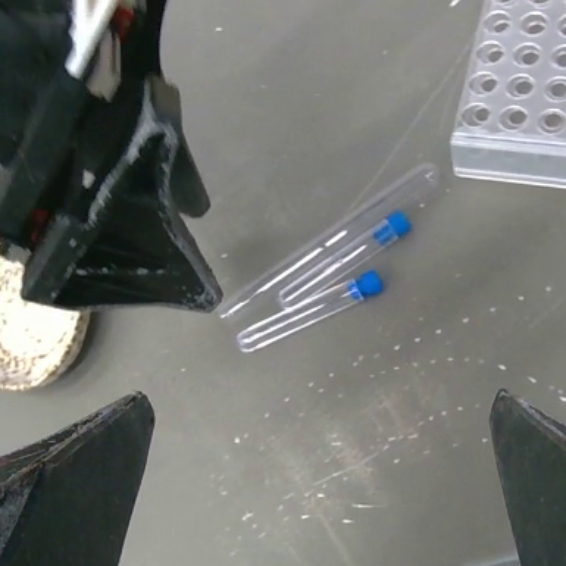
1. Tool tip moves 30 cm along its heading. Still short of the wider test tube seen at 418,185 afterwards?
no
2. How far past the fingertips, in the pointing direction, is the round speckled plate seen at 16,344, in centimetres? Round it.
Estimated 15 cm.
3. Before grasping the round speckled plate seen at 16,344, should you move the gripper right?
no
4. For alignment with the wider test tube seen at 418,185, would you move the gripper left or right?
Right, as far as I can tell.
